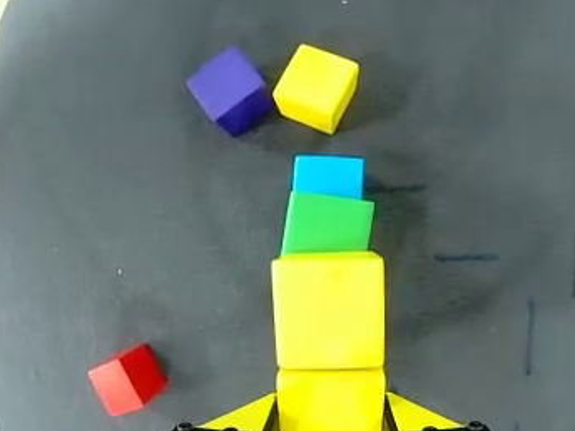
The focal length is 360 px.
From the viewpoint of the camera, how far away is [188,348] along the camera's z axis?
18.8cm

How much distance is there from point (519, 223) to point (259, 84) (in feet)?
0.495

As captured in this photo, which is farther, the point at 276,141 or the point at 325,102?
the point at 276,141

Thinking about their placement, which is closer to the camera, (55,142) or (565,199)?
(565,199)

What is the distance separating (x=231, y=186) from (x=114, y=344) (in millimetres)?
125

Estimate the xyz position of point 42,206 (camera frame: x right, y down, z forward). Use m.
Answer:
(-0.178, -0.015, 0.212)

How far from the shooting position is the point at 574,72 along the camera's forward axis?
0.517 feet

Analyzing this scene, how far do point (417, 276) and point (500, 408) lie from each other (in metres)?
0.099

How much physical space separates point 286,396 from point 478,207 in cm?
13.9

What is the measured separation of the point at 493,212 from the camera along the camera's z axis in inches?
6.46

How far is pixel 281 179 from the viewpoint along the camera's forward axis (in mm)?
183

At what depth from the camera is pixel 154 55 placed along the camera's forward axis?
20.2cm

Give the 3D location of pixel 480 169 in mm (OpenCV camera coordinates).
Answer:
(100, -28, 167)

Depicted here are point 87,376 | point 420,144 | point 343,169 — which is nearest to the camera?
point 343,169

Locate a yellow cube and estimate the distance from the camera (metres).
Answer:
[330, 410], 0.085 metres

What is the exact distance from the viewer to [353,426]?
0.272ft

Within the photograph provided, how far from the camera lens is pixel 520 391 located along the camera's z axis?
154 mm

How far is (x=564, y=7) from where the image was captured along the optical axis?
15.9 centimetres
